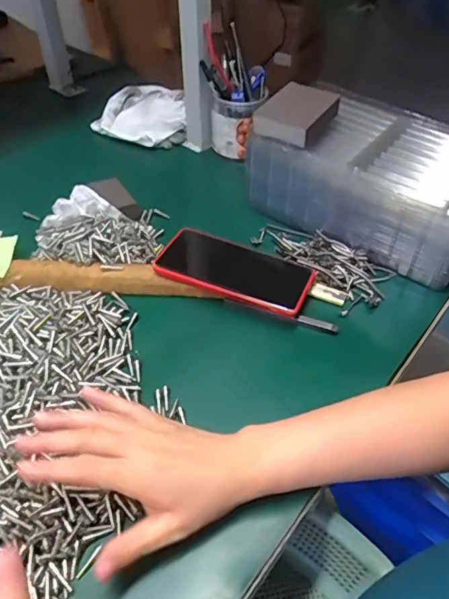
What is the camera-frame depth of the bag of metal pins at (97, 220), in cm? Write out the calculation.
Opposite edges: (37, 229), (161, 246)
Physical span across the view ≈ 14.8 cm
Apparent span = √((161 - 37)² + (246 - 229)²) = 125 px
Focal length ≈ 490 px
Depth = focal length × physical span / apparent span = 490 × 14.8 / 125 = 58.0 cm
